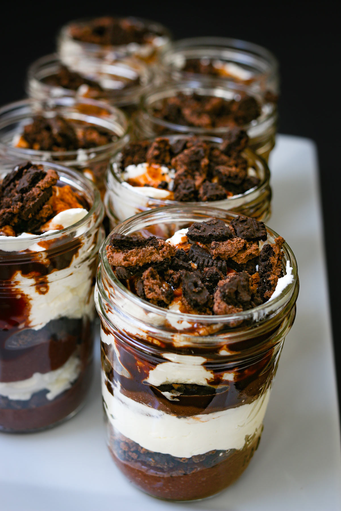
A string stretched from the jar rim at (x=189, y=318) to the chocolate cookie piece at (x=137, y=250) would measure 4 cm.
From the lens, the chocolate cookie piece at (x=137, y=250) is about 32 cm away.
The span of the clear glass jar at (x=185, y=376) along its longest direction is 11 cm.
The longest visible dimension of the jar rim at (x=189, y=318) is 7 cm.
